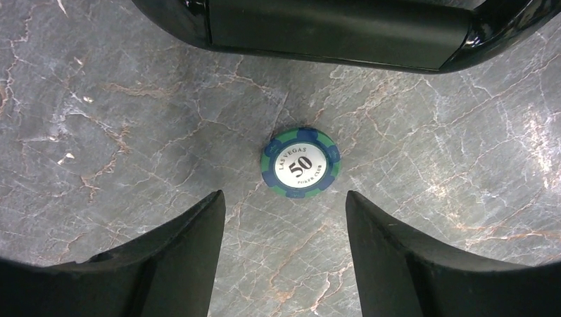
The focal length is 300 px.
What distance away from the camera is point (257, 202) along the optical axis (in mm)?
166

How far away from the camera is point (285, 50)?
110 millimetres

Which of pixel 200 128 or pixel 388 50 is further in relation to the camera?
pixel 200 128

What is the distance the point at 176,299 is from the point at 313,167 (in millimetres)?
90

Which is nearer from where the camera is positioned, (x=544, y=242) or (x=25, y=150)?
(x=25, y=150)

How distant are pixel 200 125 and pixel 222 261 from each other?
3.55 inches

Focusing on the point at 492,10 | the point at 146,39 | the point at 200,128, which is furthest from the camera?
the point at 200,128

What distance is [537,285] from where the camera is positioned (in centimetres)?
3.8

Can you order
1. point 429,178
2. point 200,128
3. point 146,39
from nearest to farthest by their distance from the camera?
1. point 146,39
2. point 200,128
3. point 429,178

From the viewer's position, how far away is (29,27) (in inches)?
4.59

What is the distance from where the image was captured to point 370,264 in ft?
0.34

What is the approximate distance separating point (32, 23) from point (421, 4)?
0.14m

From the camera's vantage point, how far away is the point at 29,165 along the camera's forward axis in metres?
0.14

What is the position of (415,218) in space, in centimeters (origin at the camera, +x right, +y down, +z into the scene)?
(8.2, 3.6, 18.1)

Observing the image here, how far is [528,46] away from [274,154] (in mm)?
126

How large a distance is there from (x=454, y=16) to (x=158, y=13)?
0.10 metres

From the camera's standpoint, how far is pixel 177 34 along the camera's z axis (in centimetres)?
10.6

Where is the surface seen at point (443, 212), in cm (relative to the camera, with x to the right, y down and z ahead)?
(9.8, 3.3, 18.0)

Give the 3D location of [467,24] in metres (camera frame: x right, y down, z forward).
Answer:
(0.064, -0.046, 0.102)

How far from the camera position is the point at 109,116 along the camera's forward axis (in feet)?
0.45

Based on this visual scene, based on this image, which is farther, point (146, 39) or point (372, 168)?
point (372, 168)

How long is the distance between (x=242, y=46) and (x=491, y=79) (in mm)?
117

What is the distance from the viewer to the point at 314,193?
0.16 m
